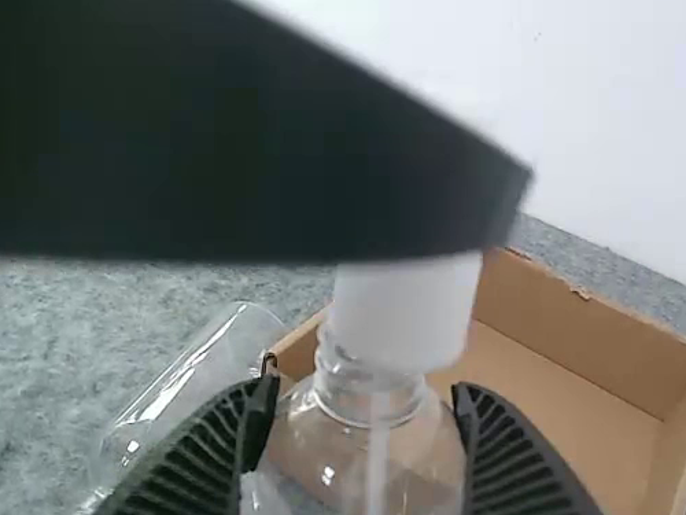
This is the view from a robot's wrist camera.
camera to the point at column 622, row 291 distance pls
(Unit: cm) I'd estimate 43.6 centimetres.
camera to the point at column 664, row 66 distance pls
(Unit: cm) I'd estimate 41.2 centimetres.
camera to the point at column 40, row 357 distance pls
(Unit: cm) I'd estimate 30.3 centimetres.
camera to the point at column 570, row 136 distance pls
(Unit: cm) I'd estimate 46.7 centimetres.
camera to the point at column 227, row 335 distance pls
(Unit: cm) I'd estimate 33.3 centimetres.
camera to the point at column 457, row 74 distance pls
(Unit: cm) I'd estimate 50.1 centimetres.
